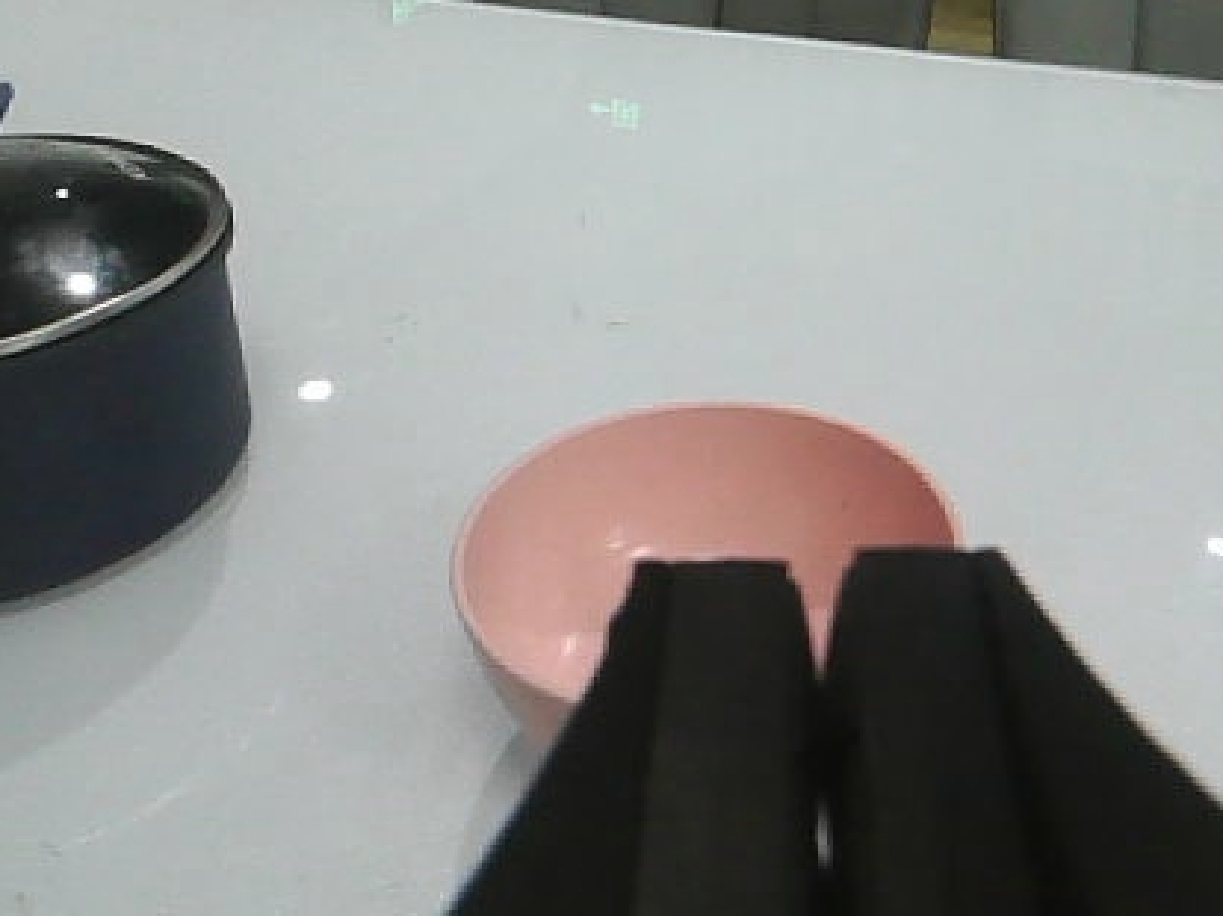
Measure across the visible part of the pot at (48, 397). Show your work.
True size ≈ 15.6 cm
Edge pixels: (50, 137), (50, 586)
Apparent size = 586 - 137 = 449 px
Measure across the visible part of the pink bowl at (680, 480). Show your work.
True size ≈ 13.4 cm
Edge pixels: (464, 617), (913, 467)
Apparent size = sqrt((913 - 464)^2 + (617 - 467)^2) = 473 px
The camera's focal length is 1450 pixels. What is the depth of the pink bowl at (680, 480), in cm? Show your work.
Distance from the camera = focal length * true size / apparent size = 1450 * 13.4 / 473 = 41.1 cm
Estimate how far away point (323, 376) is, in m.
0.569
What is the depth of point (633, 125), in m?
0.821
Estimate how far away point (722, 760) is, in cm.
8.5
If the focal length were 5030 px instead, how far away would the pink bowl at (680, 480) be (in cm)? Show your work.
Distance from the camera = focal length * true size / apparent size = 5030 * 13.4 / 473 = 142.5 cm
